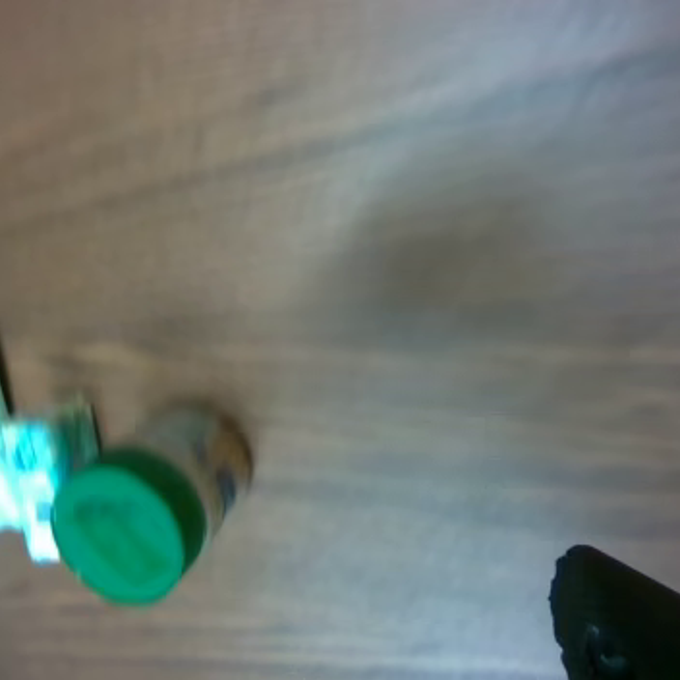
(1) Longest side of the green-lidded jar — how long?
(a) 6.9 centimeters
(b) 10.2 centimeters
Solution: b
(2) Does a 10 centimeters opening suffice to grasp the green-lidded jar across its width?
(a) No
(b) Yes
Solution: b
